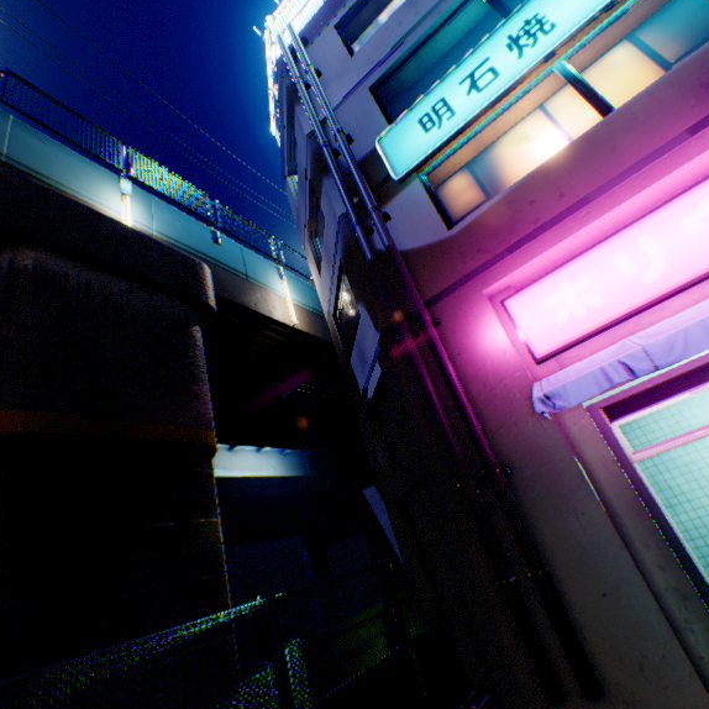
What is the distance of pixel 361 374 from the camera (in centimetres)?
913

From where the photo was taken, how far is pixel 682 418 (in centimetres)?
701

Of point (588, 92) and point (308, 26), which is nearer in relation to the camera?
point (588, 92)

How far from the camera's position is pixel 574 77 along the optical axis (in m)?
6.31

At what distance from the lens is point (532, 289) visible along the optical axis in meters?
5.85

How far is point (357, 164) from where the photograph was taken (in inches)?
323

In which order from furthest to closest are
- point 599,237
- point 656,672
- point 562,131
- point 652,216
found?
point 562,131, point 599,237, point 652,216, point 656,672

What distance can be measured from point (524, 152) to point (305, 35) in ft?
26.5

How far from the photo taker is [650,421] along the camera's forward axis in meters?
7.26

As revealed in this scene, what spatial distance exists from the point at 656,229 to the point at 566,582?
15.0ft

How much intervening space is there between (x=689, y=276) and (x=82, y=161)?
1139cm

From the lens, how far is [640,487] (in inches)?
188

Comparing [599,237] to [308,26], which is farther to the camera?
[308,26]

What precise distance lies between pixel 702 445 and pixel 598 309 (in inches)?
150

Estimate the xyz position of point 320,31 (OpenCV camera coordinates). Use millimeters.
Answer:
(-904, -8671, 10791)

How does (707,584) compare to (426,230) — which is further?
(426,230)

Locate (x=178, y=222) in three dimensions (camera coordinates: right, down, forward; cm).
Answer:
(-461, -345, 1047)

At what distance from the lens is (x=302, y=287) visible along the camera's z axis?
1420 centimetres

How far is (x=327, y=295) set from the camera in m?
11.0

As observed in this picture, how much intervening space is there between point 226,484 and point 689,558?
1882cm

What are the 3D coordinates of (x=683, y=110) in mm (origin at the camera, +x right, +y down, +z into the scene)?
(4298, -3180, 5188)

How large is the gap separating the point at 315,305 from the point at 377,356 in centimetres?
705

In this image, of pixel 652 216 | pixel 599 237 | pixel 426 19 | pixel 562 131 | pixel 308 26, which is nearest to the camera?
pixel 652 216
